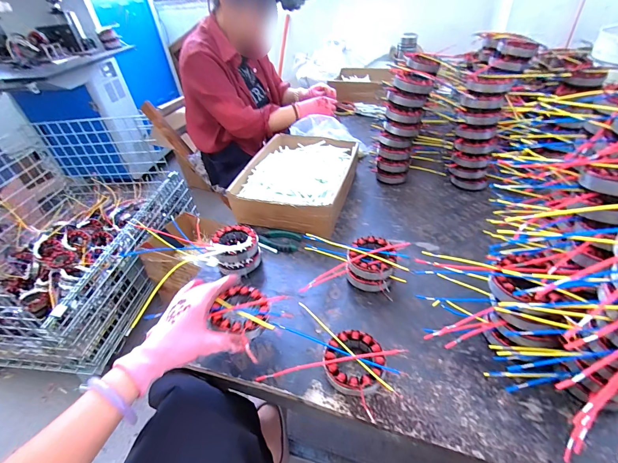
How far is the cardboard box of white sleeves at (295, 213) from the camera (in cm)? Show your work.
Opposite edges: (230, 185), (351, 185)
Actual span ≈ 30.7 cm
Span in the image = 351 − 230 = 121 px
Focal length ≈ 310 px
Depth = focal length × actual span ÷ span in the image = 310 × 30.7 ÷ 121 = 78.7 cm
